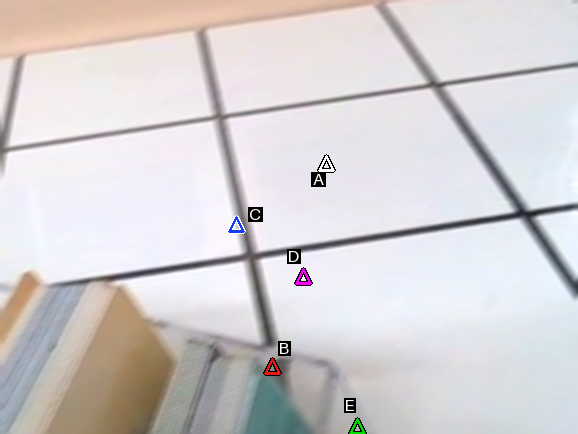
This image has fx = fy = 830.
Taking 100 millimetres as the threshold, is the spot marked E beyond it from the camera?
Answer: Yes.
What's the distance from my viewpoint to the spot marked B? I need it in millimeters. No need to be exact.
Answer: 182 millimetres.
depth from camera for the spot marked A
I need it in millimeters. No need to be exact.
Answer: 340 millimetres.
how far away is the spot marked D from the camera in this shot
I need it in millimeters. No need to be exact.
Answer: 287 millimetres.
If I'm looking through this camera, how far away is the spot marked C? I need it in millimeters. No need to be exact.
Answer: 311 millimetres.
